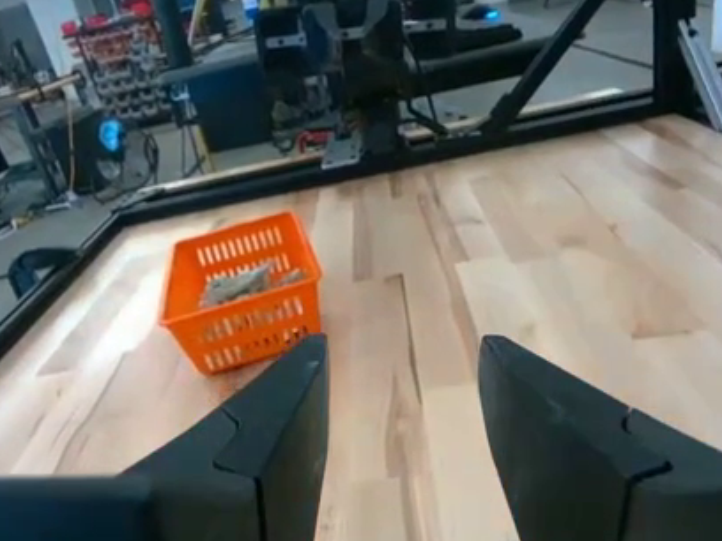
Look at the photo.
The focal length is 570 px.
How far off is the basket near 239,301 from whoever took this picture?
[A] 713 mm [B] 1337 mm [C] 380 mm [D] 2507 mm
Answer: C
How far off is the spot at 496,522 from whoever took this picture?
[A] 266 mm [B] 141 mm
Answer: A
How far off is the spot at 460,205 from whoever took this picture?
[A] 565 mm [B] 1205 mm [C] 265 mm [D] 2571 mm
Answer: A
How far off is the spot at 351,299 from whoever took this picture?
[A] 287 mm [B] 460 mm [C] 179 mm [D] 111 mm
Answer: B
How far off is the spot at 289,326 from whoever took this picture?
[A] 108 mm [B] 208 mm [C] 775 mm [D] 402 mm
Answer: D
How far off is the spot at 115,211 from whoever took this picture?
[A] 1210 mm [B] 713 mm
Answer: B
